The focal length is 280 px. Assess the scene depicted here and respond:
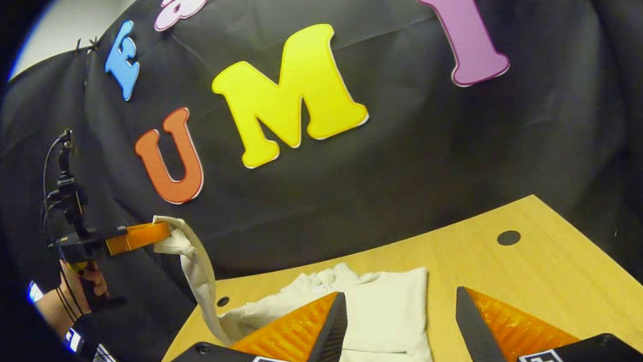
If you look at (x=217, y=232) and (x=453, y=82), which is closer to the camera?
(x=453, y=82)

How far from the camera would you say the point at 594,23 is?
31.8cm

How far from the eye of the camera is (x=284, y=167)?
704mm

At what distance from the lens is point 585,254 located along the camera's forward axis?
0.994 feet

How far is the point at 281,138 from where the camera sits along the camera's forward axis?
676mm

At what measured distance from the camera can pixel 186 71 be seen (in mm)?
686

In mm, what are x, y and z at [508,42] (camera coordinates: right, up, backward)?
(411, 380, -452)

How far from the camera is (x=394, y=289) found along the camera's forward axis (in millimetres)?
509

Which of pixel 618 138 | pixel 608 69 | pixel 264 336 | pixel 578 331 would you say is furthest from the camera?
pixel 618 138

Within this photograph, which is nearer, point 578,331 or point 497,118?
point 578,331

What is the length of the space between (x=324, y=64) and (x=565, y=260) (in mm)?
696

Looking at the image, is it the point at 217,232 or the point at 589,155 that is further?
the point at 217,232

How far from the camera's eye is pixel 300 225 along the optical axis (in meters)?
0.76

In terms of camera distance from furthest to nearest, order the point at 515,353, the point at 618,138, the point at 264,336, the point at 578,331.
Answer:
the point at 618,138
the point at 578,331
the point at 264,336
the point at 515,353

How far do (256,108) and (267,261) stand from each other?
20.50 inches

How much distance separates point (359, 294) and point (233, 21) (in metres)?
0.85

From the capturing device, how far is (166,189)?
84.2cm

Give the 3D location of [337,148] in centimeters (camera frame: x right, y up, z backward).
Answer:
(3.7, 8.8, -65.1)

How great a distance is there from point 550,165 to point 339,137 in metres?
0.56

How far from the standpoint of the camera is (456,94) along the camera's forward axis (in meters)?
0.54

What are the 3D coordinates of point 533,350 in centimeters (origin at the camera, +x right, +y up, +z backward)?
(7.0, -7.3, -5.8)

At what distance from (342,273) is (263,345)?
1.945 feet

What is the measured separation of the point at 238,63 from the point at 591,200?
109.4 centimetres
